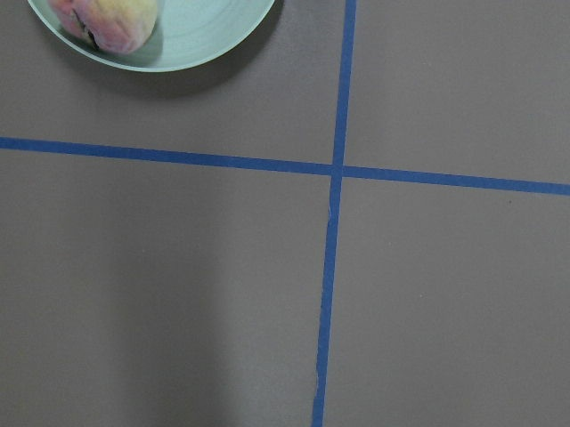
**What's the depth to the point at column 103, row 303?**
Maybe 14.4 inches.

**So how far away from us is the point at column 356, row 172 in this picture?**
Close to 14.9 inches.

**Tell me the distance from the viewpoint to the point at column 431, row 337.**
The point at column 431, row 337 sits about 15.2 inches away.

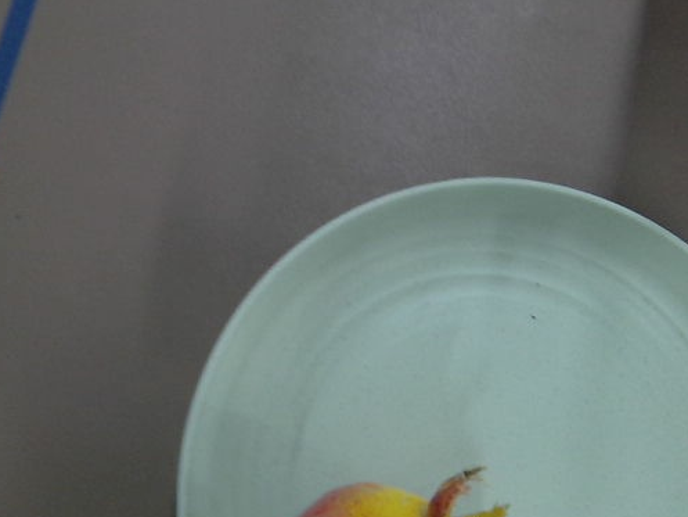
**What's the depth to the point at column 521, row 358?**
Maybe 9.8 inches.

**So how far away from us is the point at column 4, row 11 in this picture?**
Close to 10.2 inches.

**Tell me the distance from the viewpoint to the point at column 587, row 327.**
The point at column 587, row 327 sits about 10.0 inches away.

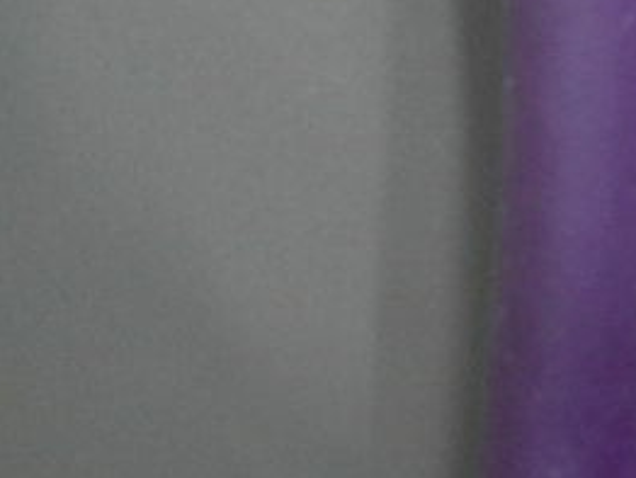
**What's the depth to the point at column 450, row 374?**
Maybe 6.7 inches.

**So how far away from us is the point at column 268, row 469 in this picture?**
Close to 6.9 inches.

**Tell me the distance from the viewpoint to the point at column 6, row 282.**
The point at column 6, row 282 sits about 7.0 inches away.

